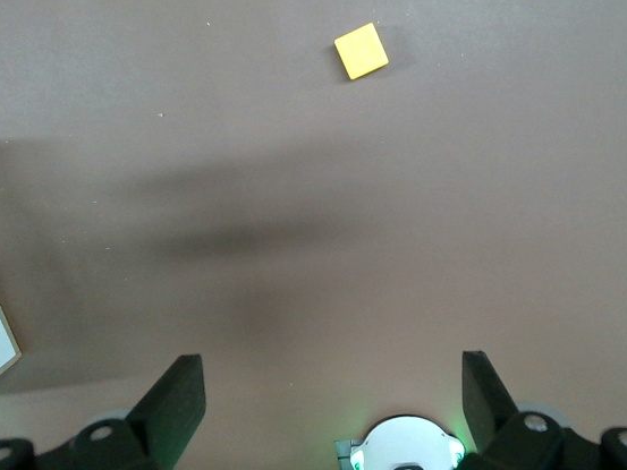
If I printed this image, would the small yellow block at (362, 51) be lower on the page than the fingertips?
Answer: no
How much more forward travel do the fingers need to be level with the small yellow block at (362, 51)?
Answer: 37.5 centimeters
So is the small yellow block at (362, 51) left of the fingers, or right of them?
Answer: right
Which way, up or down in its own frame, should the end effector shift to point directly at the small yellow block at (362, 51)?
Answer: up
